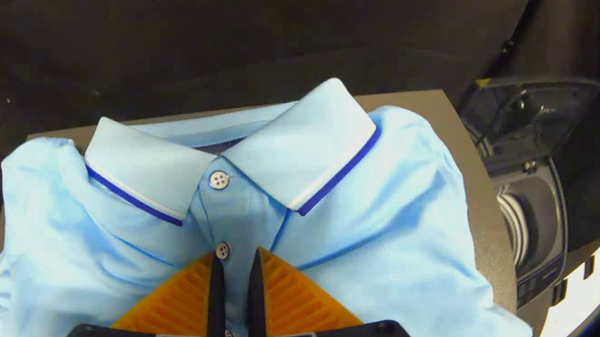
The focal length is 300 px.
- closer one (the surface at (x=365, y=89), the light blue polo shirt at pixel (x=377, y=229)): the light blue polo shirt at pixel (x=377, y=229)
- closer one (the surface at (x=370, y=161), the surface at (x=101, y=14)): the surface at (x=370, y=161)
- the light blue polo shirt at pixel (x=377, y=229) / the surface at (x=343, y=234) distance: 1.9 cm
